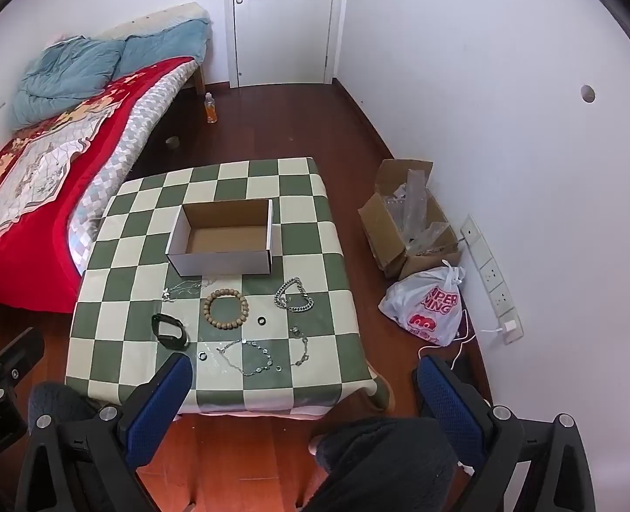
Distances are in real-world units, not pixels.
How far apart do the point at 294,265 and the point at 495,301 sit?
26.75 inches

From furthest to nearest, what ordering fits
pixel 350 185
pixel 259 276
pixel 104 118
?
pixel 350 185, pixel 104 118, pixel 259 276

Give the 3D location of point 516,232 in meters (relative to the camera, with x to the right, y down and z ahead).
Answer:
(0.590, -0.082, 0.624)

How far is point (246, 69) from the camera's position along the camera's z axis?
1.940 meters

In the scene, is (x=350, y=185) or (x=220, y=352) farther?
(x=350, y=185)

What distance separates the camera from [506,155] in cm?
61.5

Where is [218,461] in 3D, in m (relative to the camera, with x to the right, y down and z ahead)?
(-0.285, 0.611, 0.593)

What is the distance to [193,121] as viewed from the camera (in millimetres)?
1652

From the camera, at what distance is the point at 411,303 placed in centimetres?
82.5

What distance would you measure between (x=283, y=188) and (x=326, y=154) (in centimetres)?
96.6

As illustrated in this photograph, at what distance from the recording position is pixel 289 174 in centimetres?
64.5

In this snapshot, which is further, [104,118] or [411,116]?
[411,116]

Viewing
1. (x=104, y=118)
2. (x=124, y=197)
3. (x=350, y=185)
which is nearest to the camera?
(x=124, y=197)

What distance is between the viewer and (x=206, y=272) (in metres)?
0.458

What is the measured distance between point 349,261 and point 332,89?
6.172 ft

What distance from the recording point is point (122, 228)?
51.4 cm

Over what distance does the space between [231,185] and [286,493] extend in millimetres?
875

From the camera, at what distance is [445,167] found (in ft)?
3.090

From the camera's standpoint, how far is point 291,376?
0.380 metres

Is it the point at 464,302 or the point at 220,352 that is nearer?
the point at 220,352

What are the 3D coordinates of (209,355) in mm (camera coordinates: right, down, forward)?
(-169, 157, 385)

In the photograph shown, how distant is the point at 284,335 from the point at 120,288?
344mm

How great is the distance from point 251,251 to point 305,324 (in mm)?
148
